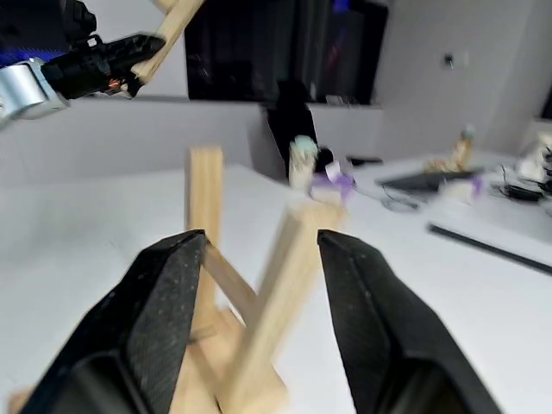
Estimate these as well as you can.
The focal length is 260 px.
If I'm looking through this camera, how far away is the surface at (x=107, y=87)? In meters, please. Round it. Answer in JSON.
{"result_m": 0.32}
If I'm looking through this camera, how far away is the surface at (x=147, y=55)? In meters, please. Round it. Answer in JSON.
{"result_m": 0.31}
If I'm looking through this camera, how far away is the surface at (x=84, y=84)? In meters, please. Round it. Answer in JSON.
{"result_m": 0.30}
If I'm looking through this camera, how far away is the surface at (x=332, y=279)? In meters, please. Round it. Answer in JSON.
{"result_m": 0.09}
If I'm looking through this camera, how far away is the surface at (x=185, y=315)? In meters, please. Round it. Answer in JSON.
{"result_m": 0.08}
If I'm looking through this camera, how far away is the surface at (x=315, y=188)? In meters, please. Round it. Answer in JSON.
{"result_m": 0.79}
